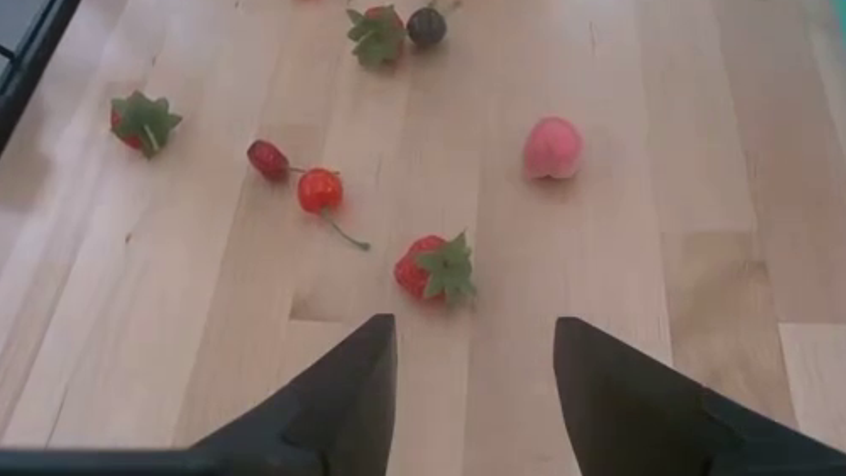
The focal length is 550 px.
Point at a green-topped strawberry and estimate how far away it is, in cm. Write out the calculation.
Pixel: (142, 119)
Edges: (125, 143), (152, 101)
Size in the image = sqrt((152 - 125)^2 + (143 - 101)^2) = 50 px
True size: about 3.1 cm
Depth = focal length * true size / size in the image = 550 * 3.1 / 50 = 34.1 cm
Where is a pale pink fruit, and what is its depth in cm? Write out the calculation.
Pixel: (552, 146)
Edges: (552, 117), (552, 177)
Size in the image = 177 - 117 = 60 px
True size: about 3.1 cm
Depth = focal length * true size / size in the image = 550 * 3.1 / 60 = 28.4 cm
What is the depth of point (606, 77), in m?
0.33
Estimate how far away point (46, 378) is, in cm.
28.7
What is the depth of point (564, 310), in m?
0.27
